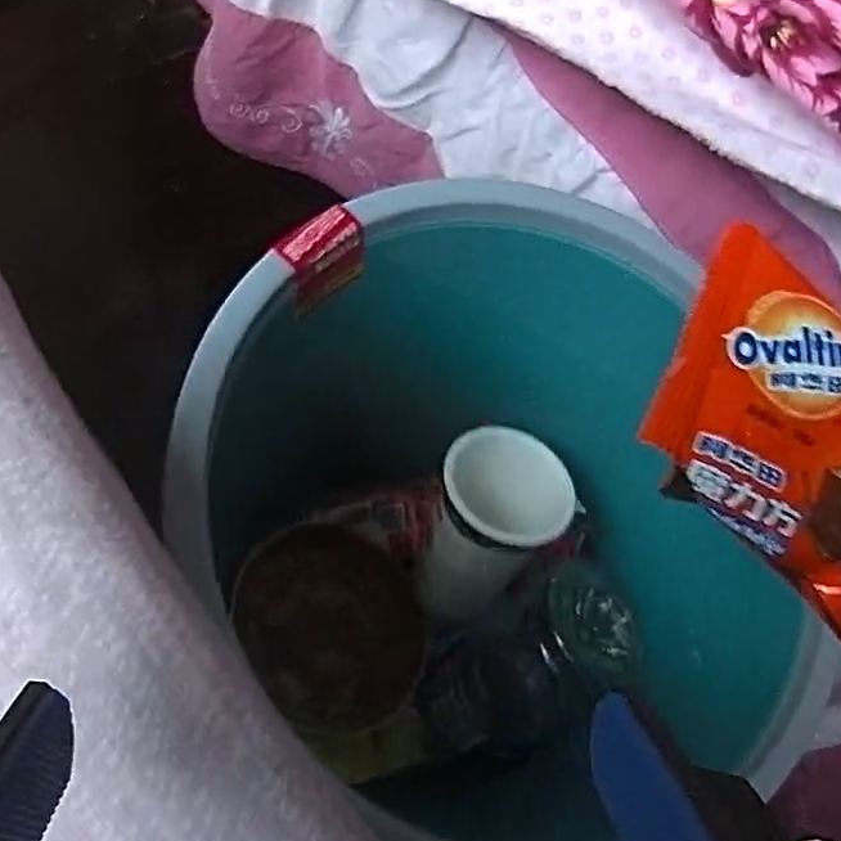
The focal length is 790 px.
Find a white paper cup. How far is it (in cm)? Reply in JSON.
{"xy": [509, 495], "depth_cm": 32.5}
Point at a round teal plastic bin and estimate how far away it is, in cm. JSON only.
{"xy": [530, 309], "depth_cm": 31.2}
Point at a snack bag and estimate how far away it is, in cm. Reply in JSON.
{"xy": [781, 414], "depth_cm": 14.9}
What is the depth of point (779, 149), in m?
0.24
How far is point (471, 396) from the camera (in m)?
0.37
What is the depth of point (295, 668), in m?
0.37
